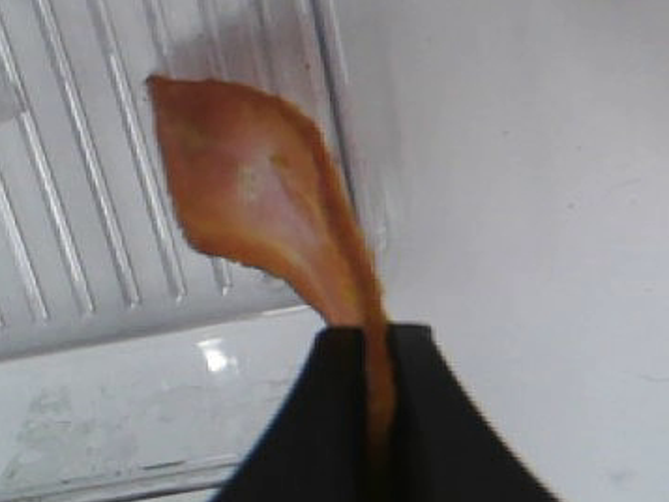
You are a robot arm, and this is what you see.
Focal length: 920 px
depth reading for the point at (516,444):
24.0 cm
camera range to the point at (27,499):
18.8 cm
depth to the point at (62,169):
20.8 cm
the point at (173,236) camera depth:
21.5 cm
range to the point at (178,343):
22.7 cm
